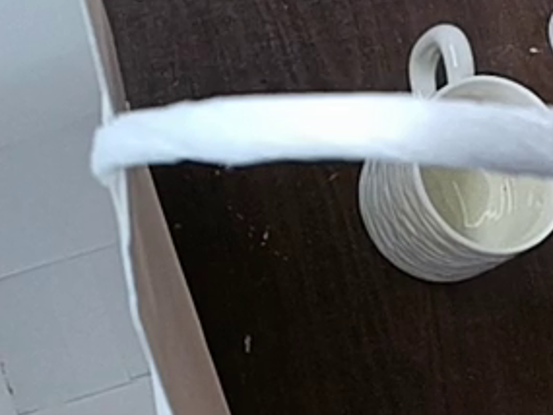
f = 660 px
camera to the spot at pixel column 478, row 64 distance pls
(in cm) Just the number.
41.6
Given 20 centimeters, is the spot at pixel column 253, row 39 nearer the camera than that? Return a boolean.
False
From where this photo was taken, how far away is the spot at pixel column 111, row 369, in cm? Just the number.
33.6
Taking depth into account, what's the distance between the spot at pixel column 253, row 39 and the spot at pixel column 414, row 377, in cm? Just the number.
22.4
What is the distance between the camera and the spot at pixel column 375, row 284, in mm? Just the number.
378
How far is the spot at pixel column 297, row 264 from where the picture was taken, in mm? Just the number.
375
